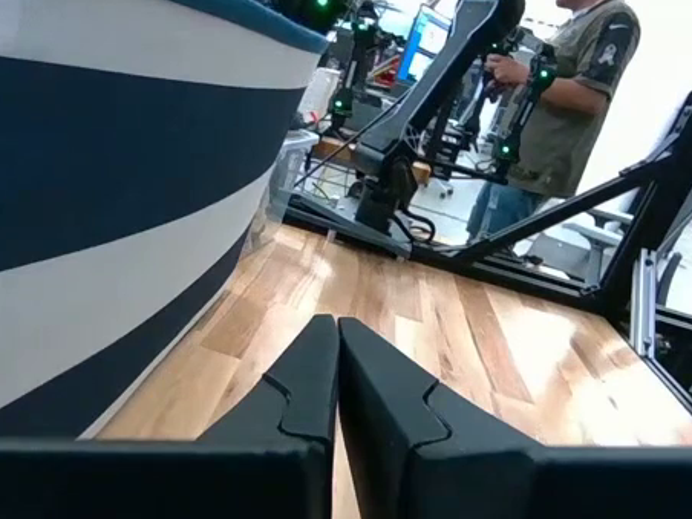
How far back from the surface at [254, 378] is the surface at [510, 331] along the optical axis in cm? No need to be exact. Answer: 27 cm
Let me know the depth of the surface at [222, 299]. [cm] No need to be exact. Answer: 49 cm
Along the viewing direction, how far away is the surface at [397, 479] in cm? No need to be exact. Answer: 7 cm
Is the surface at [568, 386] more than 40 cm from where the picture was taken? (yes/no) Answer: yes
So how far is the surface at [42, 80] from the surface at [568, 386] in cm? No need to be exact. Answer: 57 cm
What's the distance from my viewpoint to the surface at [386, 317] in cm? No need to be exact. Answer: 58 cm
What's the range from the camera to the surface at [42, 80] in cm? No need to be exact. Answer: 13 cm
